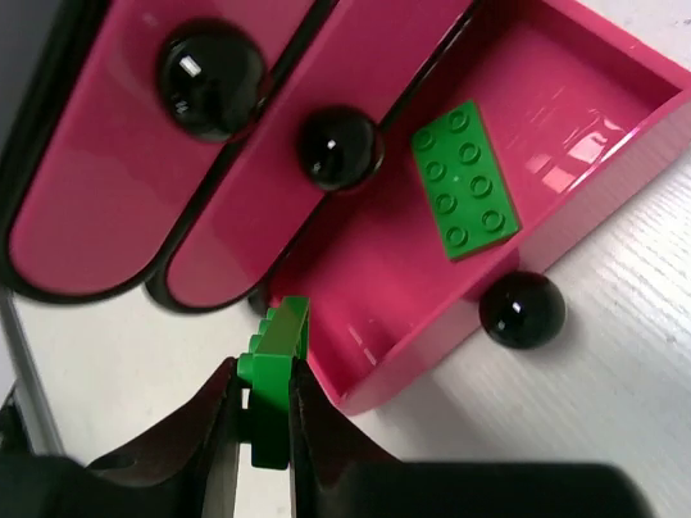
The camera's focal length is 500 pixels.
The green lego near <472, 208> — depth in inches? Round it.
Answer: 8 in
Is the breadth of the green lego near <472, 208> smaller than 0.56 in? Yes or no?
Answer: no
